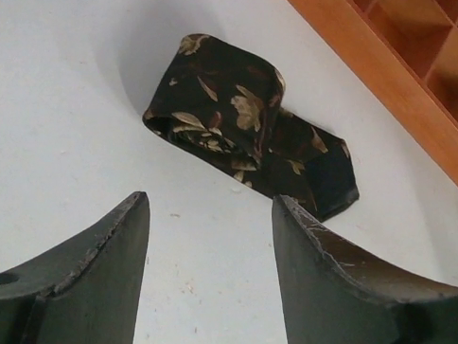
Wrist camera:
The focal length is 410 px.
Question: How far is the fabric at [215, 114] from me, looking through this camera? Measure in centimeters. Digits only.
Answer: 24.9

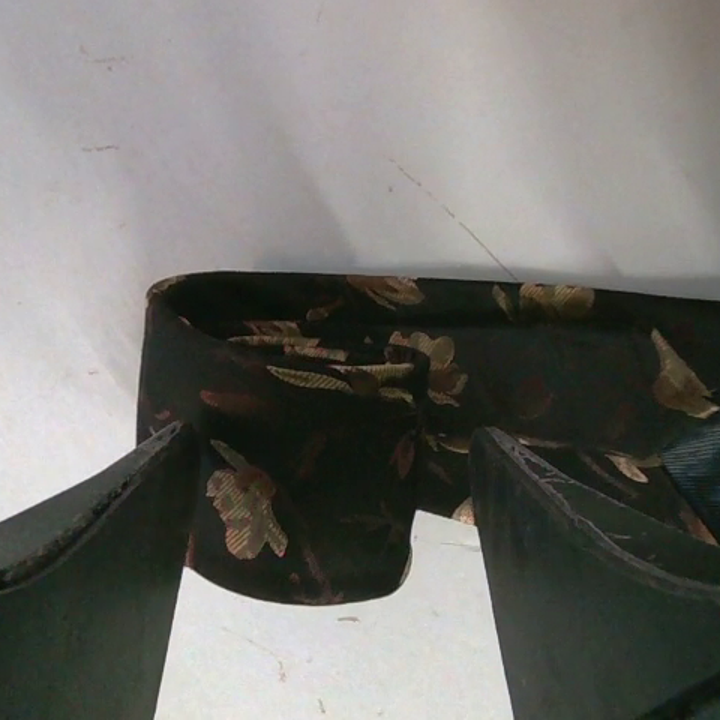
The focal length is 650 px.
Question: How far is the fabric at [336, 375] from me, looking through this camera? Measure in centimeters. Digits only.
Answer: 13.9

